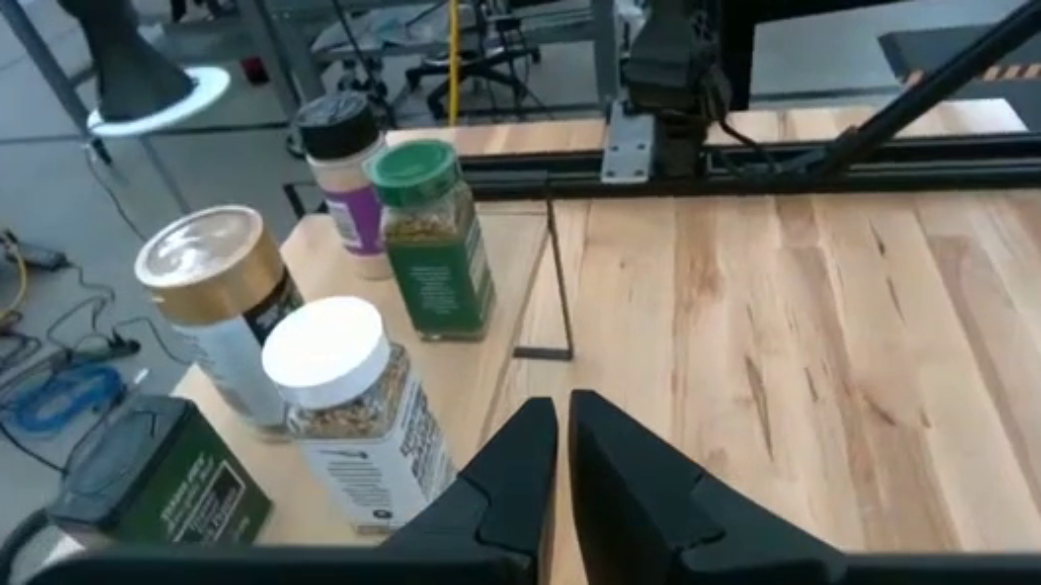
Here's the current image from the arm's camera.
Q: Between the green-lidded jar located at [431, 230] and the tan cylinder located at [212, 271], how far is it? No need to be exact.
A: 10 cm or so.
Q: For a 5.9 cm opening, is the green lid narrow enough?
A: yes
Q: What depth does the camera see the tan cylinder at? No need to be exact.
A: Roughly 27 cm from the viewpoint.
